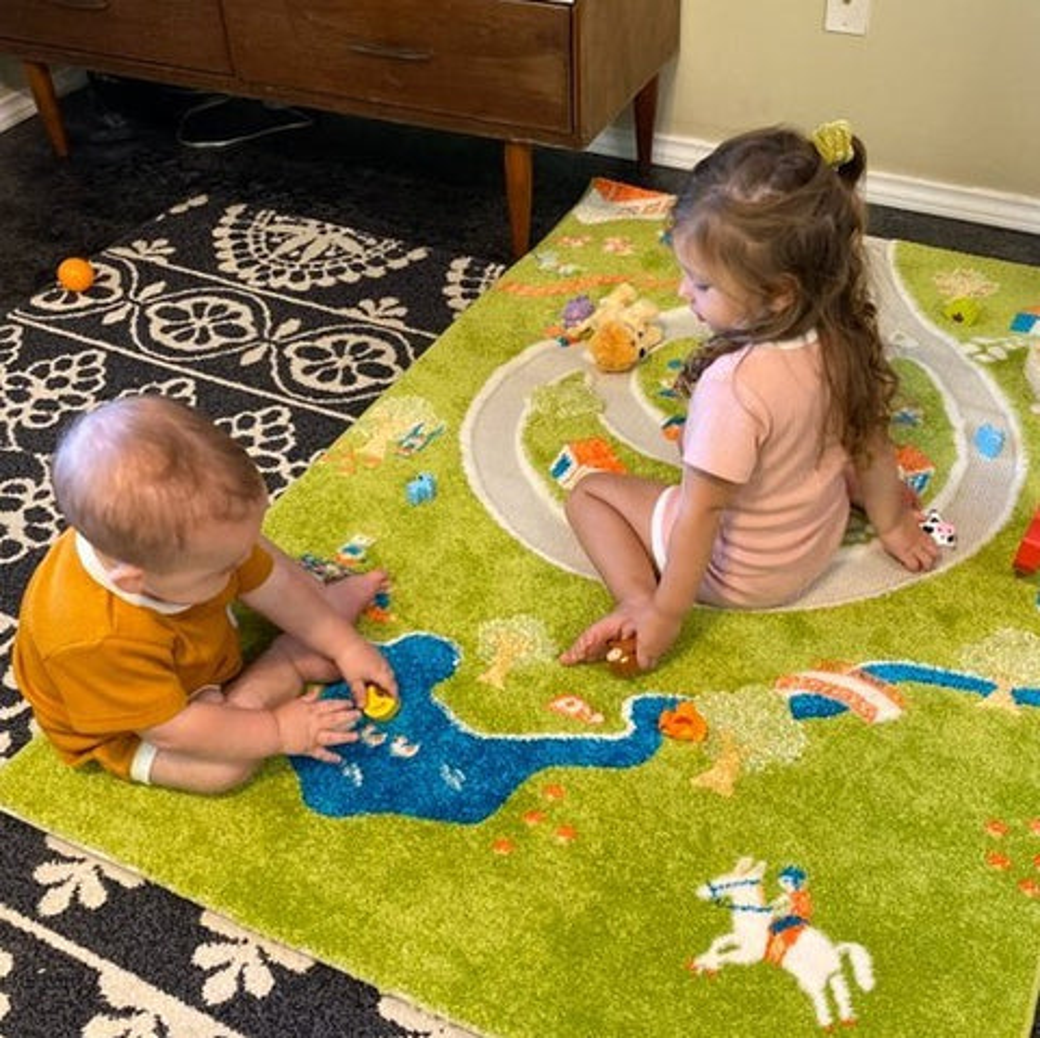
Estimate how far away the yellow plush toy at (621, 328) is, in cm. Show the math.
Opposite edges: (593, 364), (654, 305)
Actual span ≈ 12.5 cm
Span in pixels = √((654 - 593)² + (364 - 305)²) = 85 px
Focal length ≈ 1200 px
Distance = focal length × actual span / span in pixels = 1200 × 12.5 / 85 = 176.5 cm
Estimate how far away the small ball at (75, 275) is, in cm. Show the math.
Opposite edges: (56, 275), (95, 275)
Actual span ≈ 6.5 cm
Span in pixels = 95 - 56 = 39 px
Distance = focal length × actual span / span in pixels = 1200 × 6.5 / 39 = 200.0 cm
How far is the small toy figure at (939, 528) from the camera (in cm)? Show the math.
Opposite edges: (924, 511), (954, 546)
Actual span ≈ 5.6 cm
Span in pixels = √((954 - 924)² + (546 - 511)²) = 46 px
Distance = focal length × actual span / span in pixels = 1200 × 5.6 / 46 = 146.1 cm
